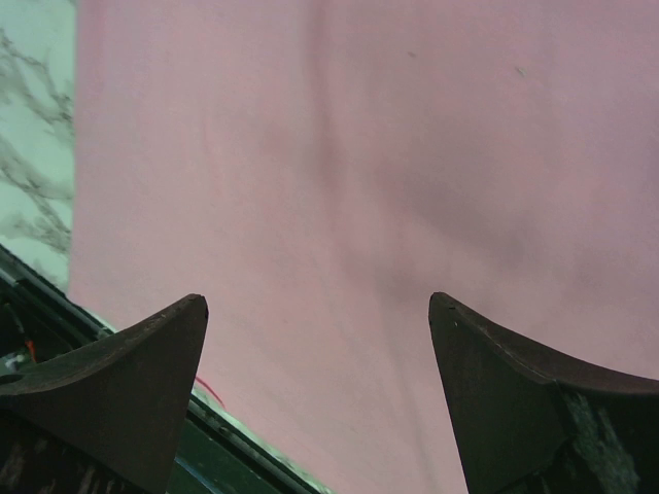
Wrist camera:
Input: What's the depth to the spot at 172,366, in m? Reply in plain English.
Output: The spot at 172,366 appears at a camera distance of 0.117 meters.
Input: For this image, determine the depth of the spot at 348,312. Use m. Reply in plain English.
Output: The camera sees the spot at 348,312 at a depth of 0.250 meters.
Input: Tell me how much more distant the spot at 214,67 is than the spot at 397,60. Use m. Reply in plain English.
Output: The distance from the camera to the spot at 214,67 exceeds that to the spot at 397,60 by 0.047 meters.
Input: Depth reading at the spot at 150,56, in m? Reply in plain English.
Output: Measured from the camera, the spot at 150,56 is 0.255 meters away.
Input: How far off is the spot at 165,113 from whoever took this picture, in m? Reply in plain English.
Output: Relative to the camera, the spot at 165,113 sits at a depth of 0.266 meters.
Input: How much distance separates the camera from the spot at 220,227, in m? Reply in plain English.
Output: By my estimate, the spot at 220,227 is 0.276 meters from the camera.
